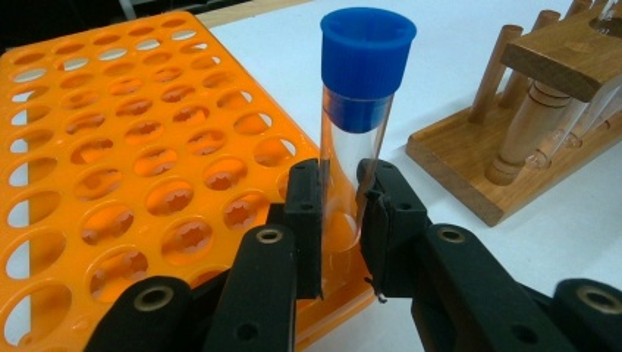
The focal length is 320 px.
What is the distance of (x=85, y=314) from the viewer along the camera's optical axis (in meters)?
0.093

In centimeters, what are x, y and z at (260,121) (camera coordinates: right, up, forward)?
(-2.4, 2.7, 15.4)

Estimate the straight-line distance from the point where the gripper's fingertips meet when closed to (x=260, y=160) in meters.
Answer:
0.042

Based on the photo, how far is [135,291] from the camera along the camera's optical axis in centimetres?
6.0

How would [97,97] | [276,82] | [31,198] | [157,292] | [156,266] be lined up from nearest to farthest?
[157,292]
[156,266]
[31,198]
[97,97]
[276,82]

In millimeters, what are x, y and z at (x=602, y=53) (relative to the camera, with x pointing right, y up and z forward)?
(103, 44, 112)

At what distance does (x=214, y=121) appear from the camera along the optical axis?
0.151 meters

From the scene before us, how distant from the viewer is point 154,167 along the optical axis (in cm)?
13.6

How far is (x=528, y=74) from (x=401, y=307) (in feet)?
0.350

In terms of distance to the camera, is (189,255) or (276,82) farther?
(276,82)

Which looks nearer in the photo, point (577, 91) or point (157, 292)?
point (157, 292)

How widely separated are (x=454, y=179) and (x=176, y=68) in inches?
6.67

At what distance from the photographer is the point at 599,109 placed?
0.552 ft

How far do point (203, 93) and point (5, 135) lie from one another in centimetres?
9.1

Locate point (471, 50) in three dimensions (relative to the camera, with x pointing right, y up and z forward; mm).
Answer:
(146, 115, 288)

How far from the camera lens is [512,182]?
0.541 ft

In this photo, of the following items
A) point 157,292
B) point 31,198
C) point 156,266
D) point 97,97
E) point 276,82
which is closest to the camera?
point 157,292

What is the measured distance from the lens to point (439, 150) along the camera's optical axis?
182mm

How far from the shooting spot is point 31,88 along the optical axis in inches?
6.91

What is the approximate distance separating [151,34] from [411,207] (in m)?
0.221

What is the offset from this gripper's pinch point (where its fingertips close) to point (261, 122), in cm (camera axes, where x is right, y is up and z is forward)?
(-3.3, 3.4, 4.0)

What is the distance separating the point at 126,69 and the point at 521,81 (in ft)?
0.789

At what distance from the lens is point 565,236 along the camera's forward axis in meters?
0.160

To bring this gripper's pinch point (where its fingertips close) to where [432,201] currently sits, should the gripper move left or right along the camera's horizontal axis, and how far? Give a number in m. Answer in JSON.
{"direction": "right", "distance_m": 0.058}

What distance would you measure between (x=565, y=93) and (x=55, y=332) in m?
0.179

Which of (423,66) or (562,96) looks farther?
(423,66)

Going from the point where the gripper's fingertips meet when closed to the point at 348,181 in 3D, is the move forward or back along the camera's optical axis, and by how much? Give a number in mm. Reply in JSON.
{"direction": "back", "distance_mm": 44}
